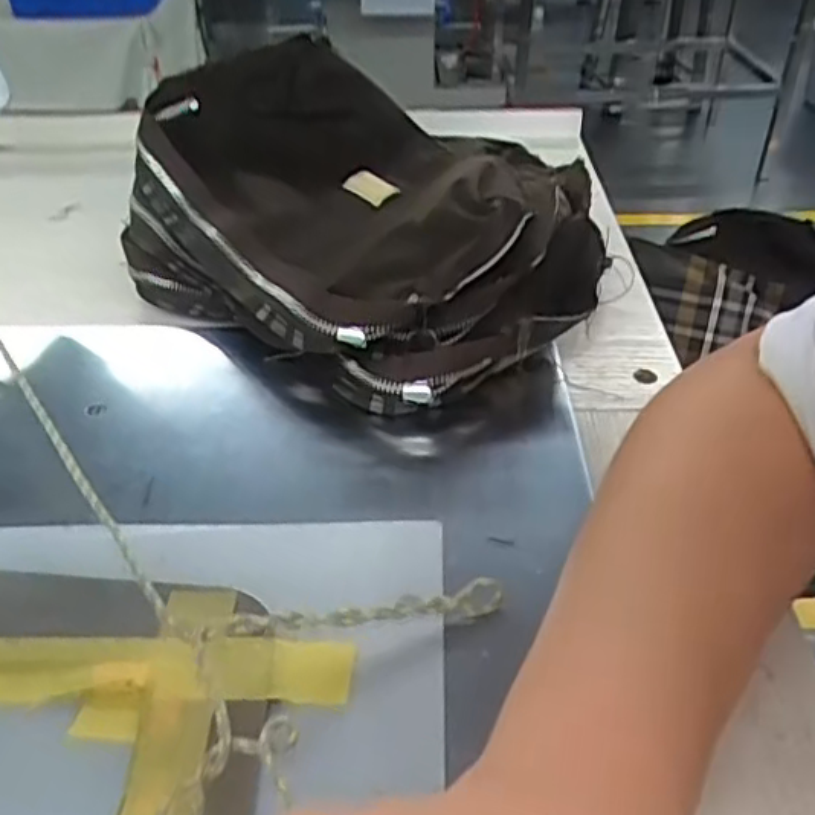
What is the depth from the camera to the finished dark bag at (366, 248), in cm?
48.5
